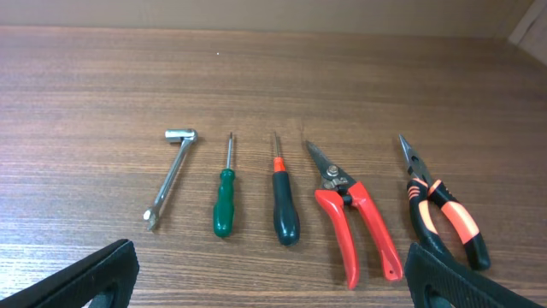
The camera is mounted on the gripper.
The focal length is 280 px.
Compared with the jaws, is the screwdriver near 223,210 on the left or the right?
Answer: left
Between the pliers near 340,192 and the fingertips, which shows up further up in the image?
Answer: the pliers near 340,192
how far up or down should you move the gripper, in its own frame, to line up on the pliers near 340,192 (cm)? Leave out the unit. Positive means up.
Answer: -7.8
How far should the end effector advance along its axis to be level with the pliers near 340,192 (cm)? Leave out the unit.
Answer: 16.3
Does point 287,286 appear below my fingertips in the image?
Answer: yes
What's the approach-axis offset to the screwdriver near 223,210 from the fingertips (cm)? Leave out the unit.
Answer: 13.0
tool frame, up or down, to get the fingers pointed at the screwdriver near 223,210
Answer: down
